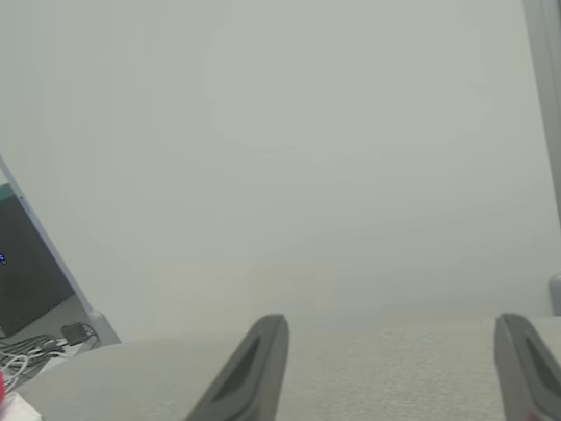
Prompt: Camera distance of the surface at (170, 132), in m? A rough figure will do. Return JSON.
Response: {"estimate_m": 0.86}

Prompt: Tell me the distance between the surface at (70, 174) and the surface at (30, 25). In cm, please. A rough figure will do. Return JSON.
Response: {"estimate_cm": 25}

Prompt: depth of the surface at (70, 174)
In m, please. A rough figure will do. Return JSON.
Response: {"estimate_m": 1.03}

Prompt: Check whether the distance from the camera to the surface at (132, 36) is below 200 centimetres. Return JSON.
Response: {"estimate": true}

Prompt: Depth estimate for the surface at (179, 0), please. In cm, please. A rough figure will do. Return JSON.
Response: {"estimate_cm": 75}

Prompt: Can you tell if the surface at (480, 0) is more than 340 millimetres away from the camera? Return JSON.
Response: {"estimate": true}

